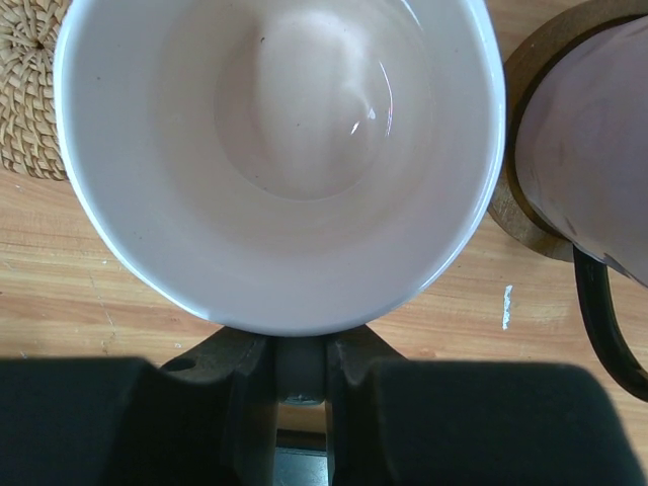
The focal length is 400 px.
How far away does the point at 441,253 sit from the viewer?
8.6cm

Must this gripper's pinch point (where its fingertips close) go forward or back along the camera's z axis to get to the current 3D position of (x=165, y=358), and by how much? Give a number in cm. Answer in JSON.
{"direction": "forward", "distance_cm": 6.1}

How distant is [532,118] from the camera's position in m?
0.148

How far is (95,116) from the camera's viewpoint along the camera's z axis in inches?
3.20

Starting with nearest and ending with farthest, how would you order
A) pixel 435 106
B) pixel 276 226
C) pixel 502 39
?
pixel 435 106
pixel 276 226
pixel 502 39

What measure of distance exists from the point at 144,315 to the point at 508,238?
0.605 feet

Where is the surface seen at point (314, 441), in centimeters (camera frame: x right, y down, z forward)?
(-0.4, 10.9, 21.2)

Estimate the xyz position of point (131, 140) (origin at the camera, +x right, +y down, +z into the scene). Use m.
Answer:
(-0.045, -0.024, 0.093)

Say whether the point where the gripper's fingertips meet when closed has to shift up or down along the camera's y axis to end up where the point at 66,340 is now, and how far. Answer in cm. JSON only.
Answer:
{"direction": "down", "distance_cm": 3.3}

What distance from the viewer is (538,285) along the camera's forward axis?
0.644ft

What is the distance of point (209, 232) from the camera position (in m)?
0.109

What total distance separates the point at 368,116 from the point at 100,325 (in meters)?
0.168

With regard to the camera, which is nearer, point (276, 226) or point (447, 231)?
point (447, 231)

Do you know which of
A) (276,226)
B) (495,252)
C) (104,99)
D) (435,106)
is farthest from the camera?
(495,252)

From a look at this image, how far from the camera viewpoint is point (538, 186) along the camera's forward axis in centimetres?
14.5

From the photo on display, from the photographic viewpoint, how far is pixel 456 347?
20.9 centimetres

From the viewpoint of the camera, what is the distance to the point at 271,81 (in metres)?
0.150

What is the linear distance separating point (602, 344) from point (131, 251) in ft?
0.520

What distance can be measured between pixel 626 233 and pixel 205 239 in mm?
110

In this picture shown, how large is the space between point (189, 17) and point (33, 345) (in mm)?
194

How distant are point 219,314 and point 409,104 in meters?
0.088

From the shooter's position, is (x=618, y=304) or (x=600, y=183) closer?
(x=600, y=183)

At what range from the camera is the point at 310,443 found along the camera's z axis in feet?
0.688

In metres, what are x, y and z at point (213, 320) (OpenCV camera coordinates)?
(-0.024, 0.018, 0.089)

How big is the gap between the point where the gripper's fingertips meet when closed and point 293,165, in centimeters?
5.2

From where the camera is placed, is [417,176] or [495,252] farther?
[495,252]

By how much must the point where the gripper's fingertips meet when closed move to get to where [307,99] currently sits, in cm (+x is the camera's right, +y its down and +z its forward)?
(0.1, -7.4, 0.4)
